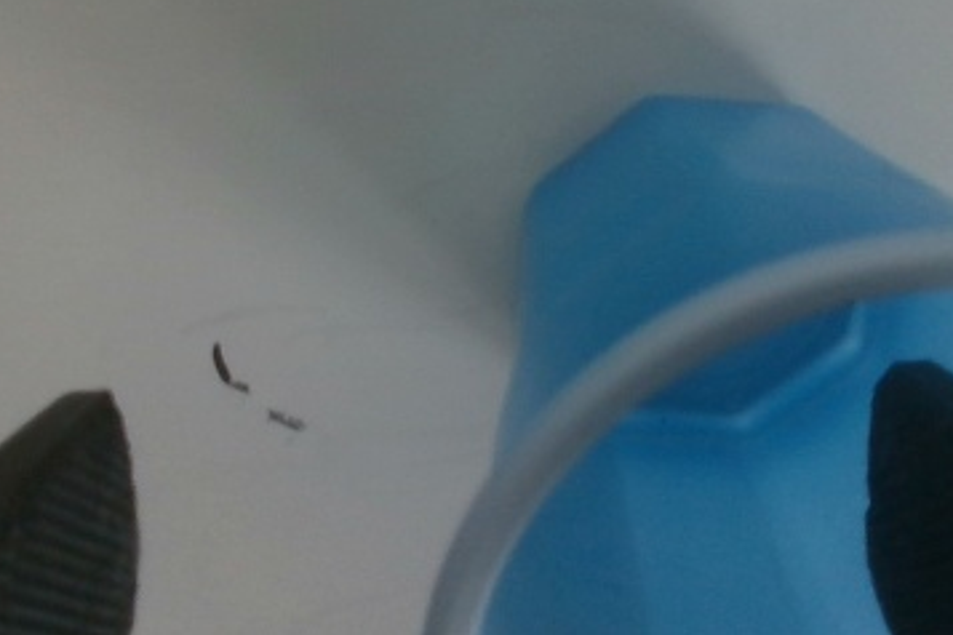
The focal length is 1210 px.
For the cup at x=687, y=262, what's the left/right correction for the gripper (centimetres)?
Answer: Close to 2.4 centimetres right.
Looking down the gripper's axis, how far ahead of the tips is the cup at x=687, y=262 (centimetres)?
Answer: Approx. 4.4 centimetres.
